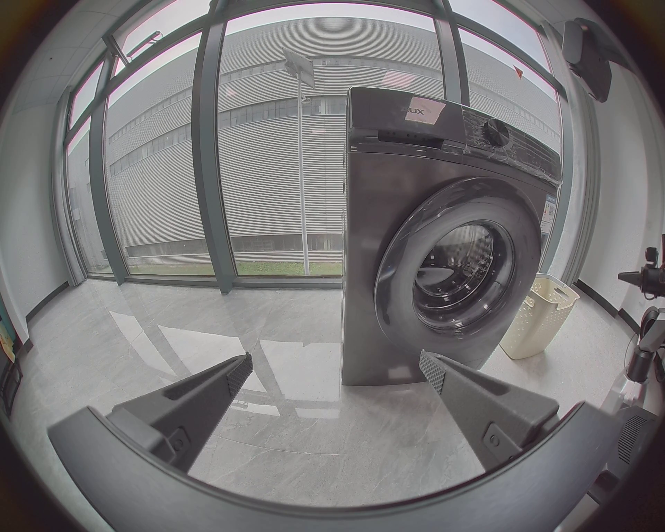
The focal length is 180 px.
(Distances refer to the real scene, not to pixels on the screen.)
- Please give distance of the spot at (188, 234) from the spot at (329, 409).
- About 1415 millimetres.
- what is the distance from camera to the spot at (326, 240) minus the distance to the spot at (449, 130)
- About 908 millimetres.
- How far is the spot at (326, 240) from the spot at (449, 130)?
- About 942 millimetres.
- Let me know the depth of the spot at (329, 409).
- About 505 millimetres.
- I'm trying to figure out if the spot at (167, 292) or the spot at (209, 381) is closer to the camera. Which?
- The spot at (209, 381).
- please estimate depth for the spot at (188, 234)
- About 1107 millimetres.
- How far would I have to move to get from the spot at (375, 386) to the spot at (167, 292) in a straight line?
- About 1607 millimetres.
